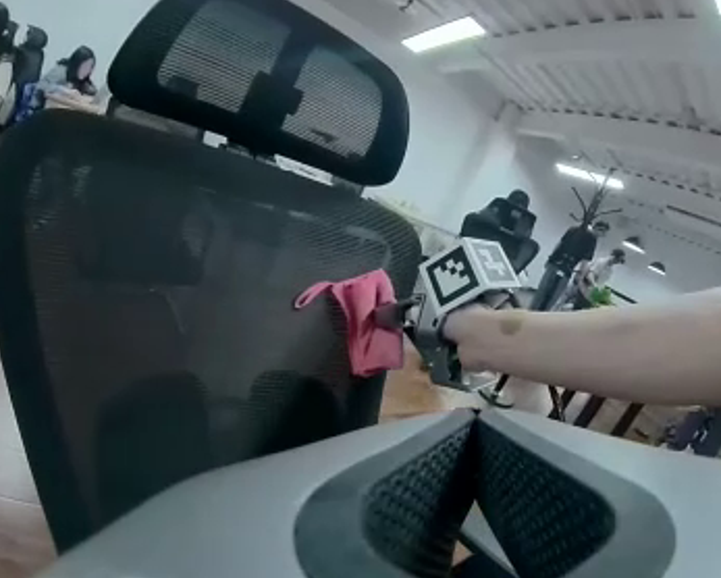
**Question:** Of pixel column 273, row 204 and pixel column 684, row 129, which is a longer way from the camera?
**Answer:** pixel column 684, row 129

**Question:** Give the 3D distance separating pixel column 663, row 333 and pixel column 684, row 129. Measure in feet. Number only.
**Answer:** 12.1

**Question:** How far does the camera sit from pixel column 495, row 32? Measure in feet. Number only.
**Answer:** 7.9

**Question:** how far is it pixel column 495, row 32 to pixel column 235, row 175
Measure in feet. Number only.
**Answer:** 11.6

